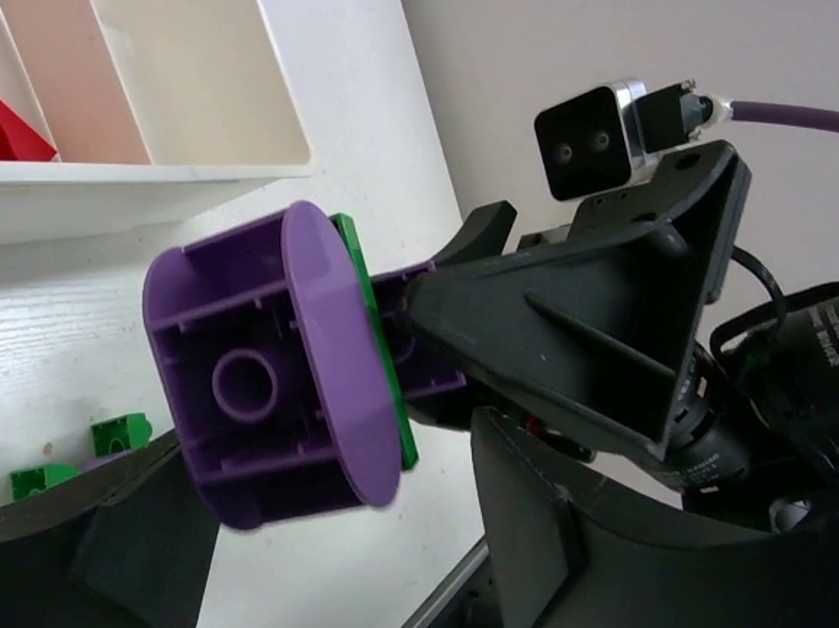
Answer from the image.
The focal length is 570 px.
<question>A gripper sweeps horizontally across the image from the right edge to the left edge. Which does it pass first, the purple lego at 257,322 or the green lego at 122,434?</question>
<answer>The purple lego.</answer>
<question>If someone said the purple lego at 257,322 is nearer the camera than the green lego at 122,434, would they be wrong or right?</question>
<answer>Right.</answer>
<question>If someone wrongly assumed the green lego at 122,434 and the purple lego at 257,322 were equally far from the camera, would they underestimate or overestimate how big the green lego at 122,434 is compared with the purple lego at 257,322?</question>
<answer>Underestimate.</answer>
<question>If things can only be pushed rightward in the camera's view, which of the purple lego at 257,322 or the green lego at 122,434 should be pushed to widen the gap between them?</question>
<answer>The purple lego.</answer>
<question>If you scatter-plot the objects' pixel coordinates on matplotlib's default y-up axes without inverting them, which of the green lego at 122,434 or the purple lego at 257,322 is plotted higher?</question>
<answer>The green lego.</answer>
